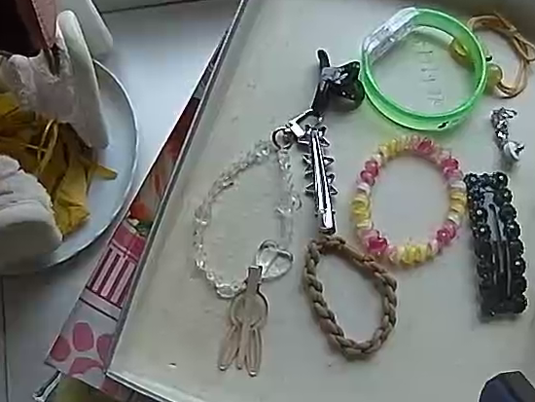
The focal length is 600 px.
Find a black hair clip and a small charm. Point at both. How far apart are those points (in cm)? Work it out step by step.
Black hair clip: at (494, 225), depth ≈ 31.1 cm
Small charm: at (246, 312), depth ≈ 30.5 cm
Offset in the image plane ≈ 14.5 cm
Depth offset = 31.1 - 30.5 = 0.6 cm
Straight-line distance = √(offset in the image plane² + depth offset²) = √(14.5² + 0.6²) = 14.5 cm
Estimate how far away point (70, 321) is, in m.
0.295
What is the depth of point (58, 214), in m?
0.844
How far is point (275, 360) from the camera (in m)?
0.301
